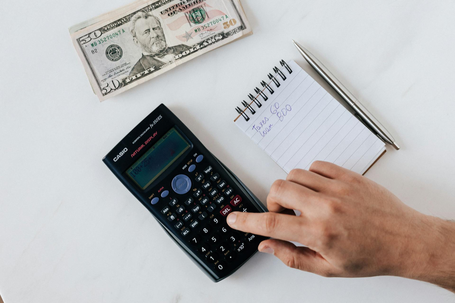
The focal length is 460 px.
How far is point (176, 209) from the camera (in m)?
0.419
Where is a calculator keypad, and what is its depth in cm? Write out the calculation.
Position in the image: (211, 219)
Opposite edges: (193, 162), (233, 268)
Apparent size = √((233 − 193)² + (268 − 162)²) = 113 px
Real size ≈ 10.5 cm
Distance = focal length × real size / apparent size = 460 × 10.5 / 113 = 42.7 cm
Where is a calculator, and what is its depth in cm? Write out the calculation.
Position in the image: (186, 191)
Opposite edges: (135, 127), (243, 262)
Apparent size = √((243 − 135)² + (262 − 127)²) = 173 px
Real size ≈ 15.9 cm
Distance = focal length × real size / apparent size = 460 × 15.9 / 173 = 42.3 cm
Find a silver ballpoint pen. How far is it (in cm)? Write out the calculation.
Position in the image: (348, 98)
Opposite edges: (293, 40), (398, 149)
Apparent size = √((398 − 293)² + (149 − 40)²) = 151 px
Real size ≈ 14.2 cm
Distance = focal length × real size / apparent size = 460 × 14.2 / 151 = 43.3 cm
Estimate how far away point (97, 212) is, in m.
0.439
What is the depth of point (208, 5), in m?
0.439
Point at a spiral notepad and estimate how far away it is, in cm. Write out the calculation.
Position in the image: (305, 123)
Opposite edges: (248, 95), (377, 158)
Apparent size = √((377 − 248)² + (158 − 95)²) = 144 px
Real size ≈ 13.6 cm
Distance = focal length × real size / apparent size = 460 × 13.6 / 144 = 43.4 cm
